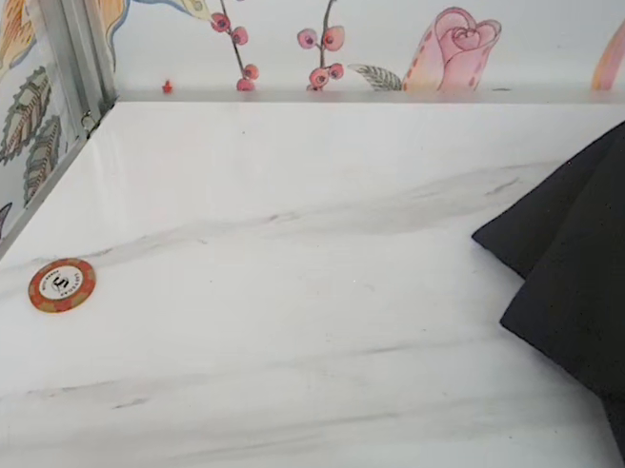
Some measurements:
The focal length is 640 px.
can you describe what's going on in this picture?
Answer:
a round orange-red poker chip lies on the left of a white, marble-look surface. along the back and left there are panels decorated with drawings of flowers, berries and leaves. some black, angular shapes come in from the right edge, probably part of the gripper.
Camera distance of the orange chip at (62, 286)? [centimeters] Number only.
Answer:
33.7
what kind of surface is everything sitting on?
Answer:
it's a glossy white surface with grey marble-like veins.
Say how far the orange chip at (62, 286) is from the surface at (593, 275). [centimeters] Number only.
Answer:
23.7
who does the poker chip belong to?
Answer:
i can't tell who owns it just from the photo.
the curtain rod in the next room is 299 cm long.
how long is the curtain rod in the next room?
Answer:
299 cm
